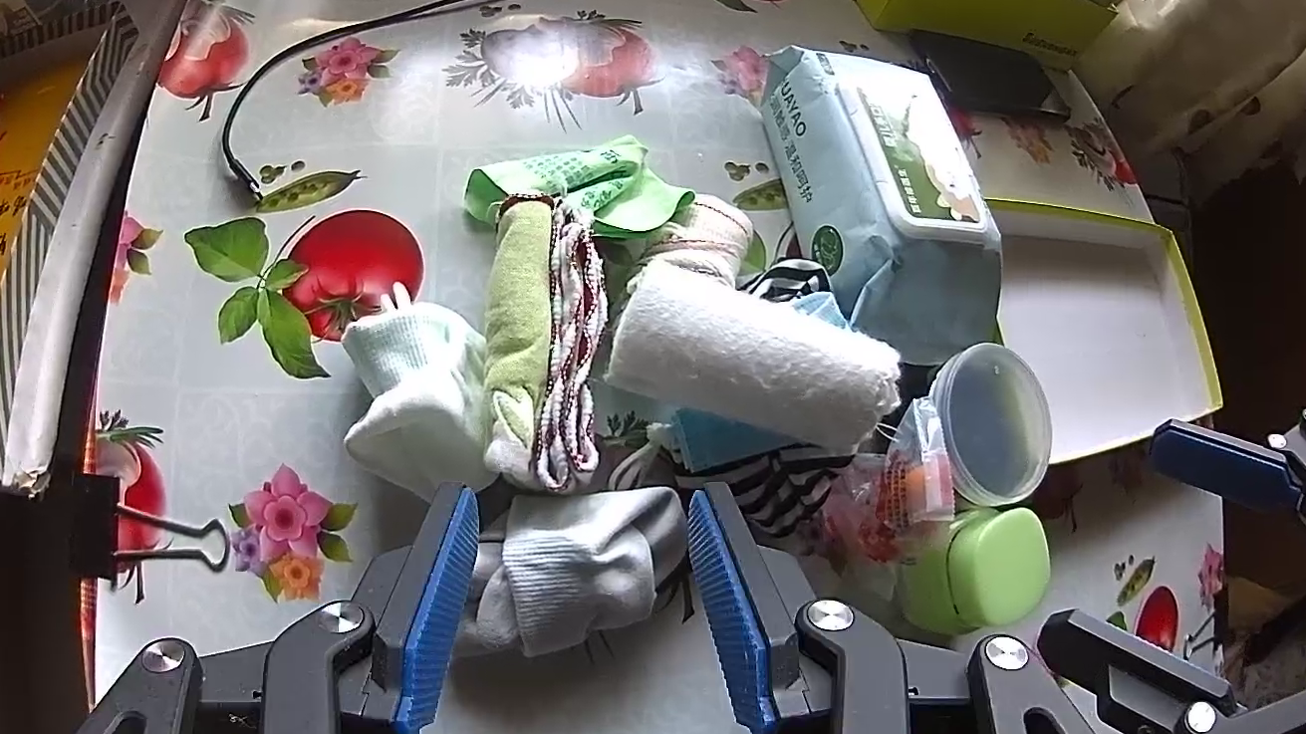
Across, is the white towel roll near 694,343 bigger than 0.022 meters? Return a boolean. True
Would you mind estimating how wide the green cloth near 518,284 is? Roughly 0.023 meters.
Along the viewing direction, how far away is the white towel roll near 694,343? Roughly 0.211 meters.
How far is the green cloth near 518,284 located from the white towel roll near 694,343? Roughly 0.067 meters.
